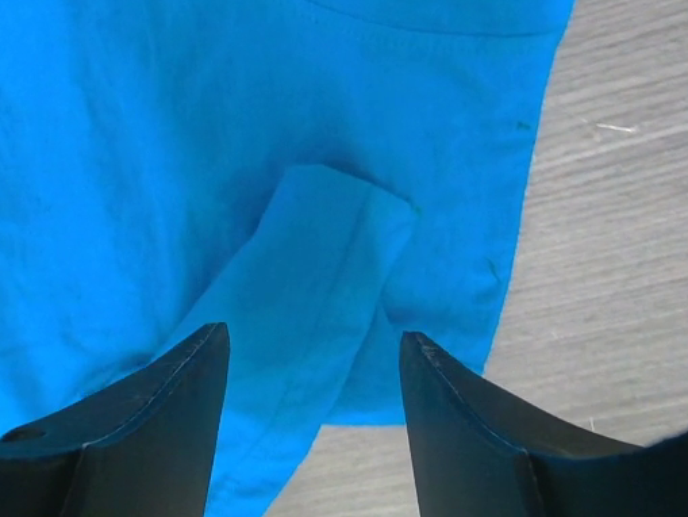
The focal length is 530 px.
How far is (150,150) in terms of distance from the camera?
0.174m

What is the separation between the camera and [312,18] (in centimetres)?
16.1

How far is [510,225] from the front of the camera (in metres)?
0.179

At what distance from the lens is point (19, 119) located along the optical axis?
0.563 ft

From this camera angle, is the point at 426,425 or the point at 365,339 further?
the point at 365,339

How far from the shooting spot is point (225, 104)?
0.169 meters

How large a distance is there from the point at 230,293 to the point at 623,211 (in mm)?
136

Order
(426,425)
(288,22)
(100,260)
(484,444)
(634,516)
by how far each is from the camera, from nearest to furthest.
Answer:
1. (634,516)
2. (484,444)
3. (426,425)
4. (288,22)
5. (100,260)

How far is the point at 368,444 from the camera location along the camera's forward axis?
0.213 m

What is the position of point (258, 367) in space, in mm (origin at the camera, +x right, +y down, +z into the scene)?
(-29, 38, 180)

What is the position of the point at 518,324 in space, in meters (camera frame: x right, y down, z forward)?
(0.064, 0.024, 0.196)

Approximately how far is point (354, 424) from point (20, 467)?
15.6 centimetres

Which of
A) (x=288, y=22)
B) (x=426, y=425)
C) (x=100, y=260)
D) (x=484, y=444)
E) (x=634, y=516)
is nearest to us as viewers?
(x=634, y=516)

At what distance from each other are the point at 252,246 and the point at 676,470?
0.148 m

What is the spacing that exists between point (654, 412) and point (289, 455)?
0.143m

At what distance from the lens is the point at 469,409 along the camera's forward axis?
0.291 ft

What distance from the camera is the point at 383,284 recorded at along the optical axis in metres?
0.182

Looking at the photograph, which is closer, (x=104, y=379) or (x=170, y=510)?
(x=170, y=510)

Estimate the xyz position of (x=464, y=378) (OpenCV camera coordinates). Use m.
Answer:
(0.024, 0.024, 0.105)

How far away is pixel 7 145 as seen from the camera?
6.86 inches

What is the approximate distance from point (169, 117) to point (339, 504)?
6.67 inches
